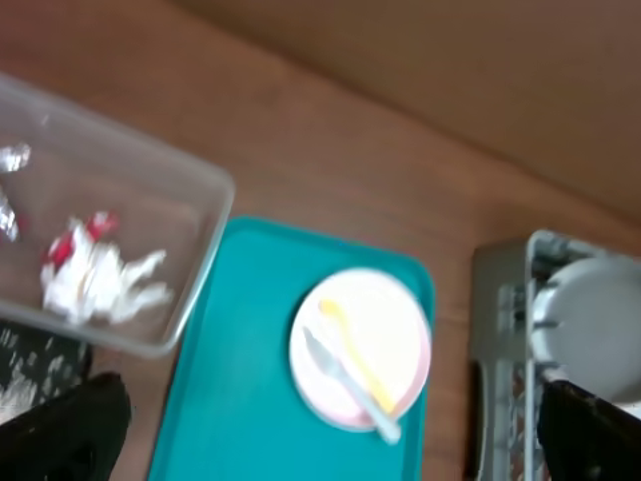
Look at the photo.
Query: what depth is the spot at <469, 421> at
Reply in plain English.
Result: I'd estimate 573mm.
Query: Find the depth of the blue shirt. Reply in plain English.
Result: No blue shirt in view, so I can't say.
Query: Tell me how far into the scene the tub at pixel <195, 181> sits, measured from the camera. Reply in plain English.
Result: The camera is 458mm from the tub at pixel <195, 181>.
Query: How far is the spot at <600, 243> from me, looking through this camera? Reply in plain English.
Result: Around 727mm.
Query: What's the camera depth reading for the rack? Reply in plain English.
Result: The camera is 560mm from the rack.
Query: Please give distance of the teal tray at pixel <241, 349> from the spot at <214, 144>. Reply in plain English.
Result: About 250mm, straight-line.
